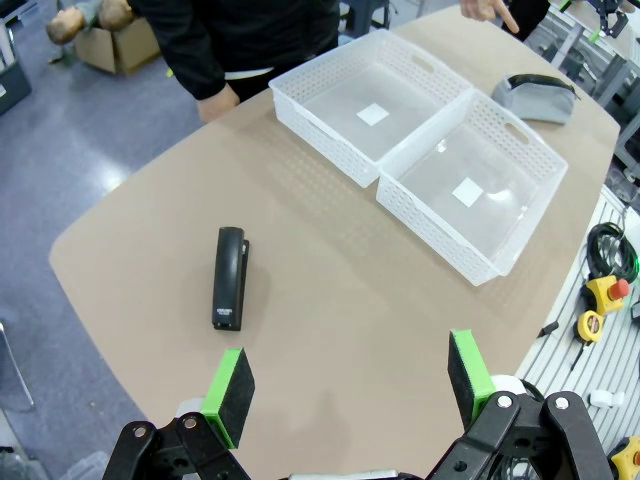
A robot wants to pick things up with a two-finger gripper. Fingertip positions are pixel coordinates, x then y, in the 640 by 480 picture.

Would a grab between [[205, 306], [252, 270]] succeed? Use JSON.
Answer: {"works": true}

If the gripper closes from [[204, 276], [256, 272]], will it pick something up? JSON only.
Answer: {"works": true}

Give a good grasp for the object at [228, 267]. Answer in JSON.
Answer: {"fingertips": [[208, 281], [250, 283]]}

